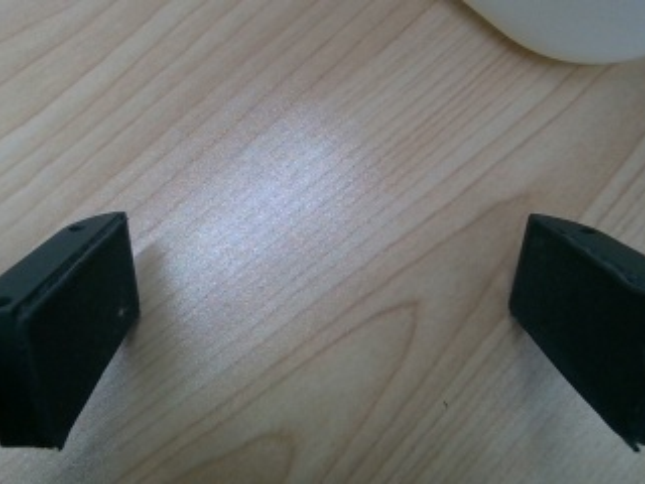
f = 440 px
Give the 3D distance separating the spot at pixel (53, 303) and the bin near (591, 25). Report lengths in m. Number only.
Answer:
0.142
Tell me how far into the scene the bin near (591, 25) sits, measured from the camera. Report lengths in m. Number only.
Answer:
0.120
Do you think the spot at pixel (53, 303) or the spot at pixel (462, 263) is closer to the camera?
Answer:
spot at pixel (53, 303)
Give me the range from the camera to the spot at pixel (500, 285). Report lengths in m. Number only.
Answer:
0.104
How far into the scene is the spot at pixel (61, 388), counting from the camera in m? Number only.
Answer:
0.062
